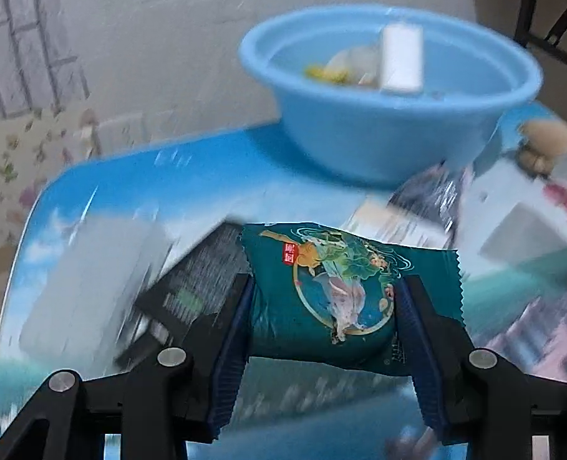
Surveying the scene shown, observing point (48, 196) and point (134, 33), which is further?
point (134, 33)

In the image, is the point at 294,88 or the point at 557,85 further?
the point at 557,85

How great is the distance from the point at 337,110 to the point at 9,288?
27.8 centimetres

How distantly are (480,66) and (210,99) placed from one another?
2.013 ft

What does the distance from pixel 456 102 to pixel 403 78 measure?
0.113 feet

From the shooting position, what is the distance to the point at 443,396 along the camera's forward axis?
0.068 meters

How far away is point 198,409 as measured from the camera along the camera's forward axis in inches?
2.75

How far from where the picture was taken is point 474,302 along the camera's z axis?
21.0cm

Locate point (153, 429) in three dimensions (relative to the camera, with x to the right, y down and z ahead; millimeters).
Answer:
(-23, 36, 59)

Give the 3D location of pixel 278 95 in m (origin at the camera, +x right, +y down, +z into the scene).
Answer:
(-0.005, -0.101, 0.277)

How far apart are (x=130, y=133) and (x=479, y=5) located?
3.052 ft

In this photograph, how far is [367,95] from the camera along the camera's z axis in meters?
0.203

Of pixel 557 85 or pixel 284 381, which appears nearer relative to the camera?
pixel 284 381

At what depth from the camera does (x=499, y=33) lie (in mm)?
843

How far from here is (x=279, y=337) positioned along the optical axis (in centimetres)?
10.1

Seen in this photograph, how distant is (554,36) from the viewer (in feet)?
2.145

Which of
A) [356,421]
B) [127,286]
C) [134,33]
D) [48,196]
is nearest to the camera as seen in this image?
[356,421]

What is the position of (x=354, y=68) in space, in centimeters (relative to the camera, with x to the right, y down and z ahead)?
(5.9, -13.8, 30.2)

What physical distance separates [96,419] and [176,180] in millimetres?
267

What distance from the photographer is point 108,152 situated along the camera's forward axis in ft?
2.670

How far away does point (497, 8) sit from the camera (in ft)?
2.563

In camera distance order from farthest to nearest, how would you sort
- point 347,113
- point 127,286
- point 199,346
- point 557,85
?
point 557,85 > point 347,113 > point 127,286 > point 199,346

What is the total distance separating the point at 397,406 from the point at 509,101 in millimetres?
191
